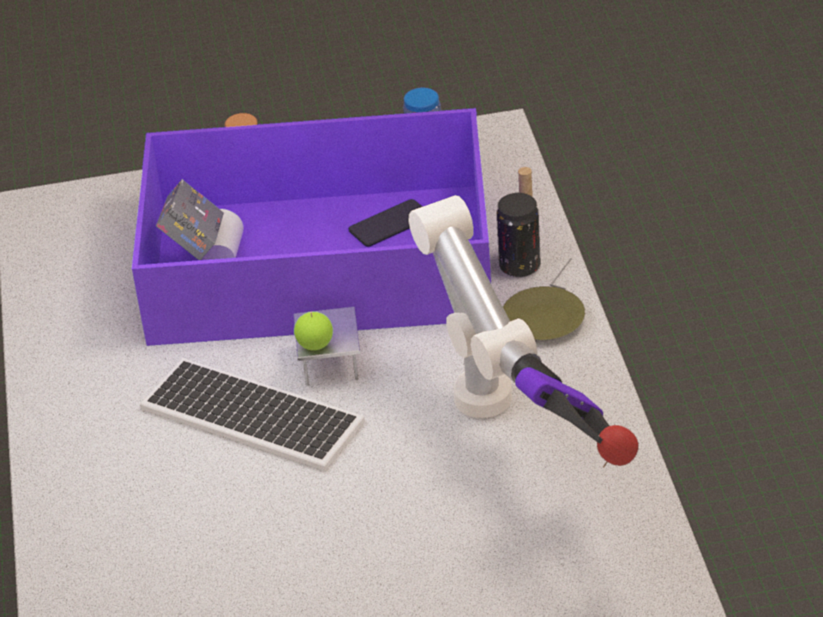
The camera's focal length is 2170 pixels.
1. For this image, determine the depth of the plate @ [546, 311].
3.74 m
2. For this image, determine the depth of the keyboard @ [253, 413].
3.56 m
3. For this image, determine the depth of the jar @ [518, 235].
3.75 m
4. For this image, determine the depth of pixel [357, 153].
3.98 m
5. For this image, determine the depth of pixel [350, 111].
5.57 m
